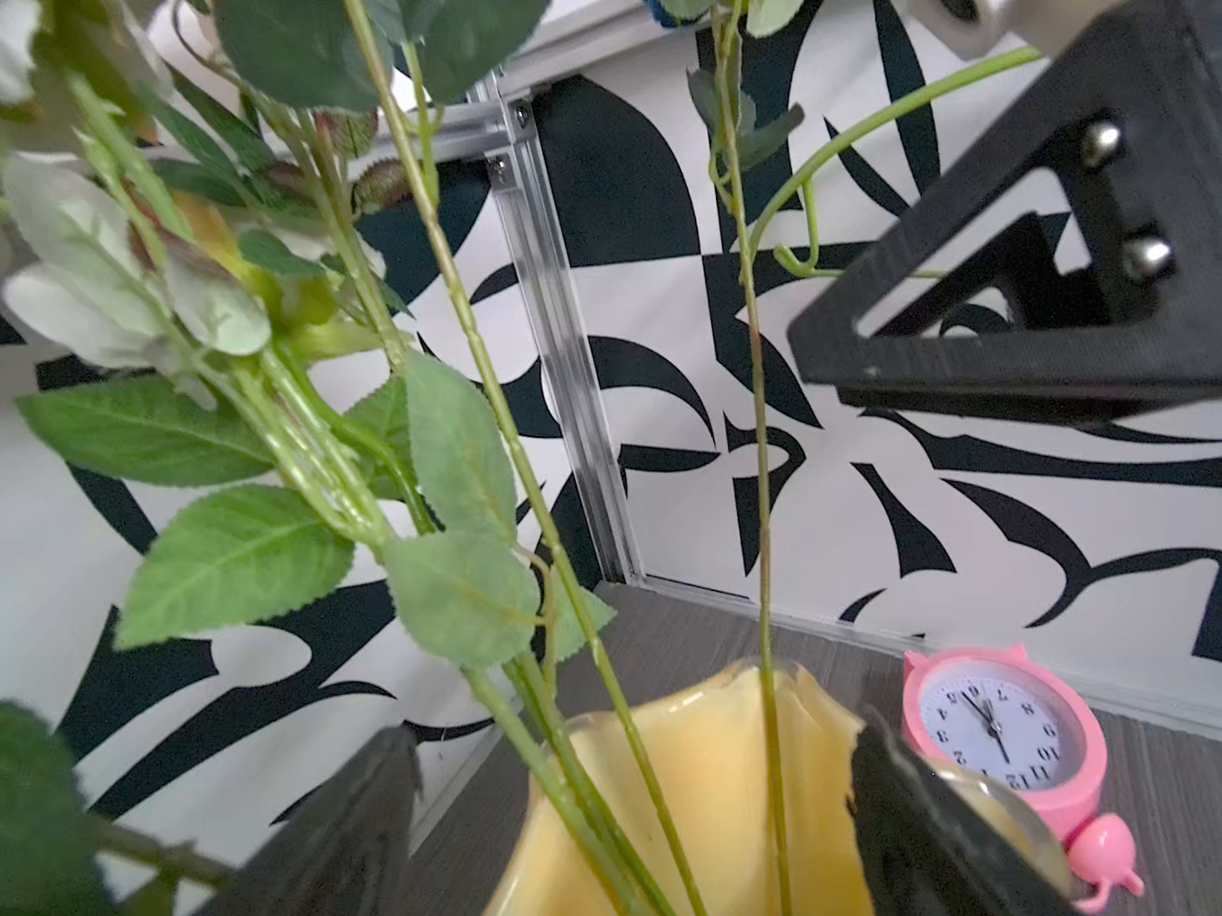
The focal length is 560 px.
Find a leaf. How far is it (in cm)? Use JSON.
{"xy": [247, 556], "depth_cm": 12.7}
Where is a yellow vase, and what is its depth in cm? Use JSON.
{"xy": [549, 915], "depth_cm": 15.2}
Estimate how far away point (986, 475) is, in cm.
41.0
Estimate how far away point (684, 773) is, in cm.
17.4
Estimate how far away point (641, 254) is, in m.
0.474
